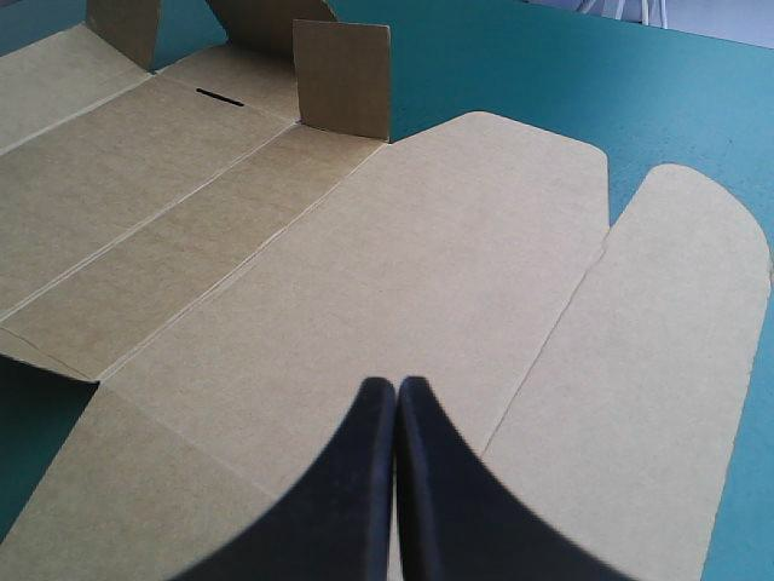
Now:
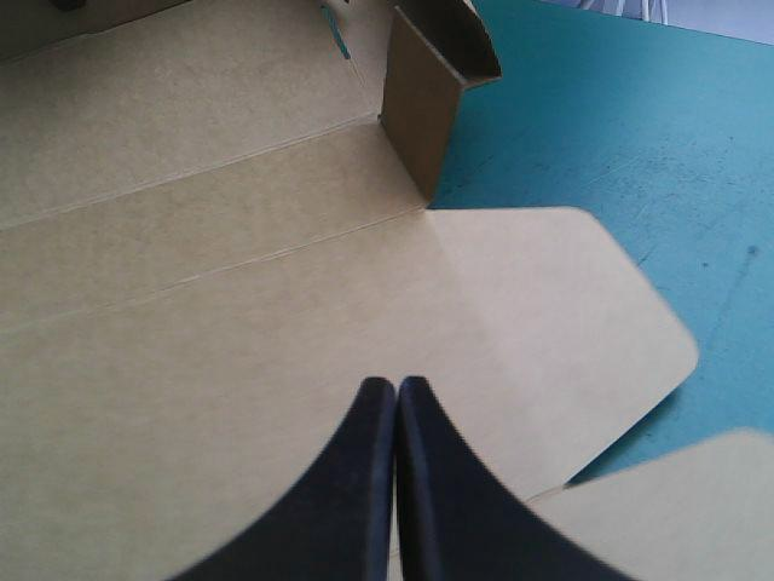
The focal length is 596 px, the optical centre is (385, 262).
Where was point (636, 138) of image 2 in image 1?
[635, 141]
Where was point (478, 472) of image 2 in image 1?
on the gripper
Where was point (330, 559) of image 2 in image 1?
on the gripper
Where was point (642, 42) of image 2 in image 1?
[641, 45]
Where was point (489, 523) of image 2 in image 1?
on the gripper
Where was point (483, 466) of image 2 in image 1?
on the gripper
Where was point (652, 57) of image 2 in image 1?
[651, 60]
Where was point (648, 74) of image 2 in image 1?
[647, 77]
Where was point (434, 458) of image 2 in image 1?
on the gripper
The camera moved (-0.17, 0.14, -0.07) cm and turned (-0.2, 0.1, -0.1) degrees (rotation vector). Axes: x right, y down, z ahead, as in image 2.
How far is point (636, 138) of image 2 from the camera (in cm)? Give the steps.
Match in image 1: (635, 141)
Lens distortion: small
With the camera's turn undone = (635, 141) rotated by (0.2, -0.1, 0.1) degrees = (634, 139)
Disparity in x = 634 − 636 = -2 px, too small to triangulate
Depth ≈ 49.6 cm
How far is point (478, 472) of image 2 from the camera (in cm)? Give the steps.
Match in image 1: it moves with the camera, so can't triangulate
Depth ≈ 8.4 cm
